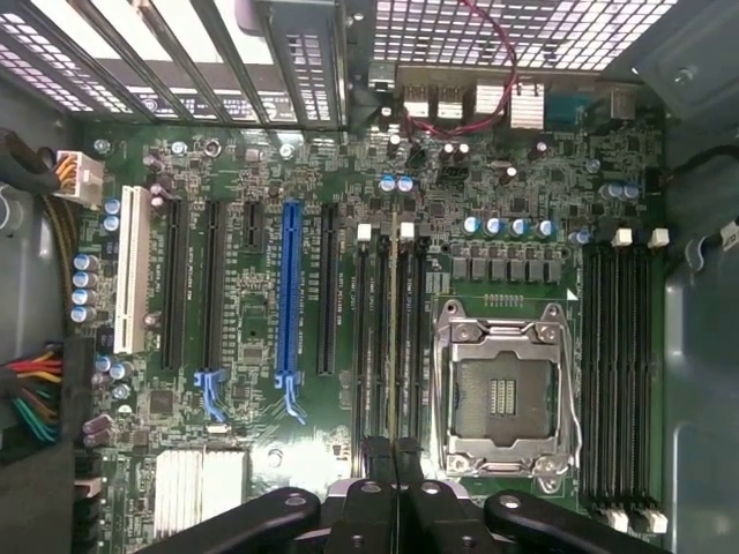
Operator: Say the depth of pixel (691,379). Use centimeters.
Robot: Roughly 23.5 cm.
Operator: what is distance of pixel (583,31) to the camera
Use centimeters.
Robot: Roughly 18.7 cm.
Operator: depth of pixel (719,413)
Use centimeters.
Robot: Roughly 21.6 cm.
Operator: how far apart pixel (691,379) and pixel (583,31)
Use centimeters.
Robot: Roughly 18.1 cm.
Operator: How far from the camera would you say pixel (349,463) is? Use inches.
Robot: Roughly 9.6 in.
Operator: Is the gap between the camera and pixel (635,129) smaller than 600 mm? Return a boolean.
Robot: True
